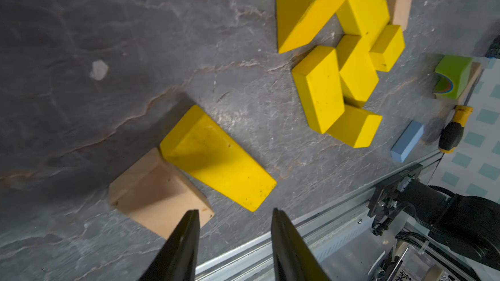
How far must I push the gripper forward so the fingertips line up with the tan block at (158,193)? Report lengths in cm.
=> 0.9 cm
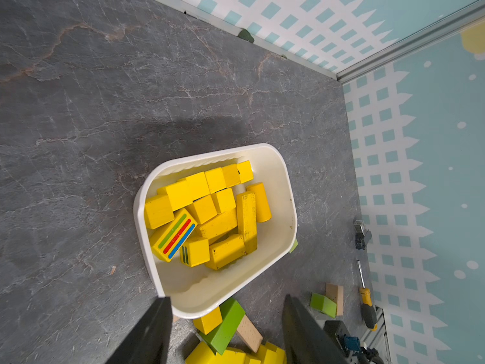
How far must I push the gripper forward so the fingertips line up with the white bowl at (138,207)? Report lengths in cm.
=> 11.4 cm
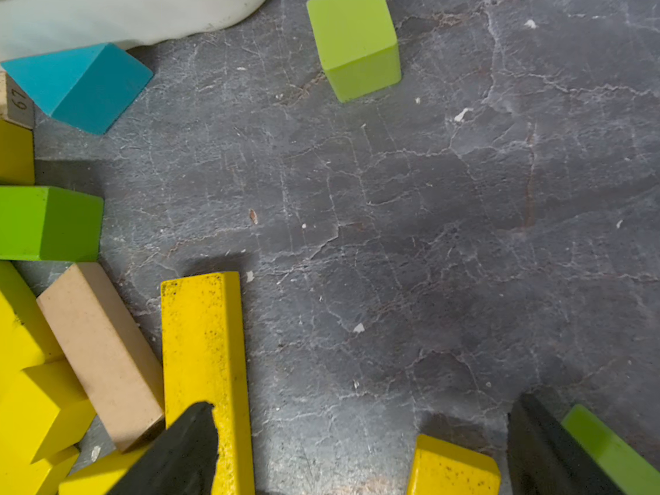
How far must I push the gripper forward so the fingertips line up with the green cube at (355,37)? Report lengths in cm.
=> 9.9 cm
